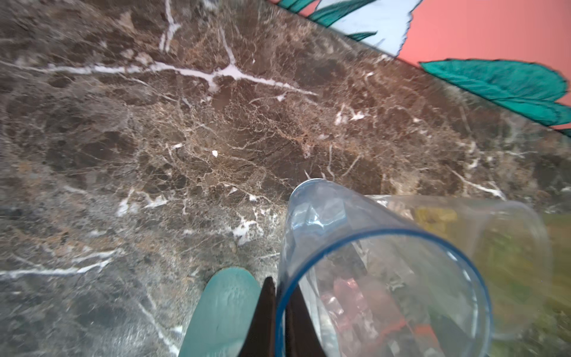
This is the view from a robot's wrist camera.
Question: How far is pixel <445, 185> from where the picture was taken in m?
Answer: 0.301m

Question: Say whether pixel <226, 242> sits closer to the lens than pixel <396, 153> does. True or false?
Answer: True

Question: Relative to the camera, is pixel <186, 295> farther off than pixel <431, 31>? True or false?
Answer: False

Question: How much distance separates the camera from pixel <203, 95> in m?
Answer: 0.212m

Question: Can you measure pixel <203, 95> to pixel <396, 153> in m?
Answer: 0.255m

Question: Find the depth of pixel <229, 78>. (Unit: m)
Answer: 0.218m

